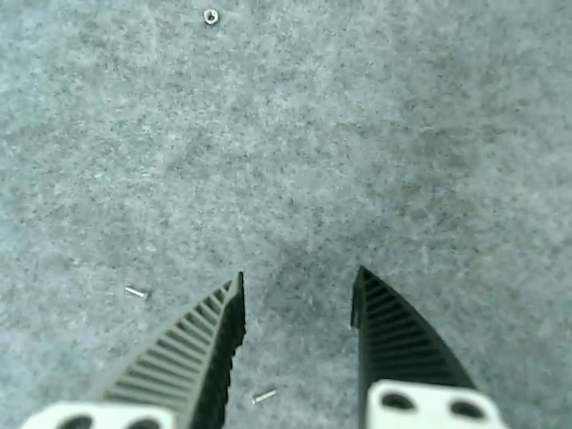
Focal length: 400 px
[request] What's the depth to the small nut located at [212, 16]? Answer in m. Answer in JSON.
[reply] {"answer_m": 0.158}
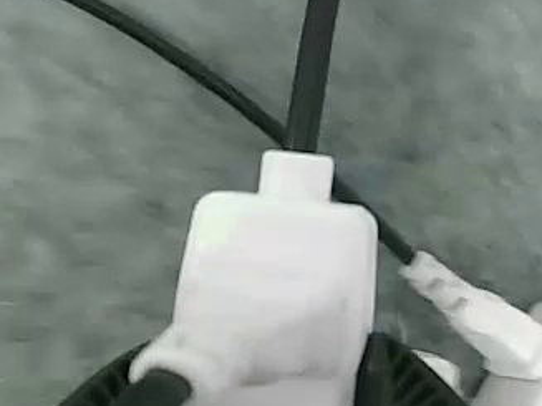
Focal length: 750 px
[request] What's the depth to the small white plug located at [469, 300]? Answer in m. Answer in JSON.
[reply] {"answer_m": 0.174}
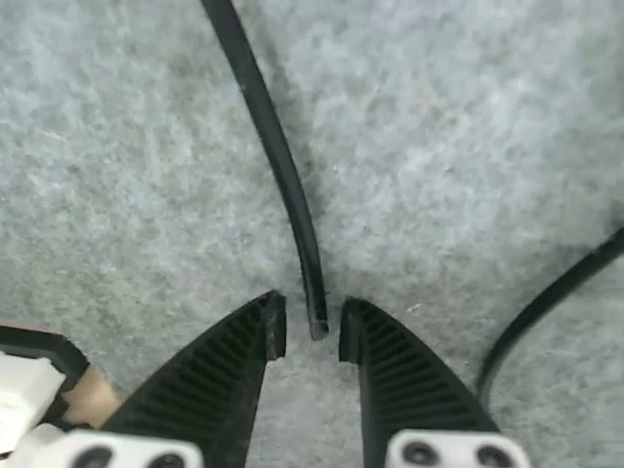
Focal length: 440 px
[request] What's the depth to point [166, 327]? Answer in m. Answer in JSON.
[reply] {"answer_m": 0.131}
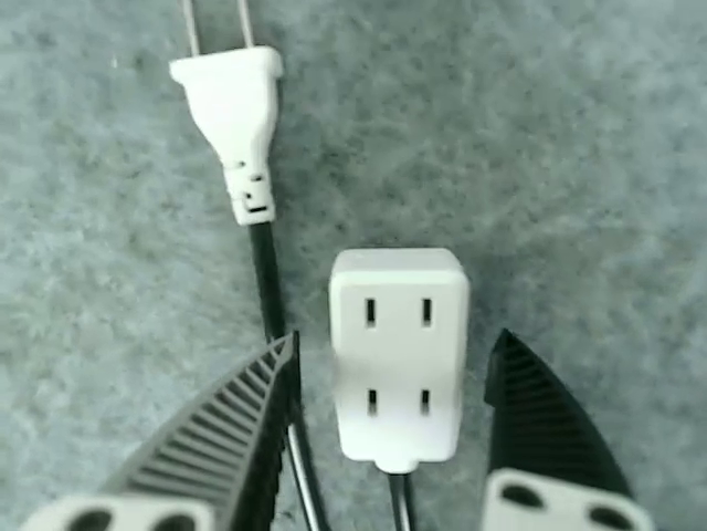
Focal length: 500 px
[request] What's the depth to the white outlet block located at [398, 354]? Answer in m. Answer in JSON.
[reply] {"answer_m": 0.110}
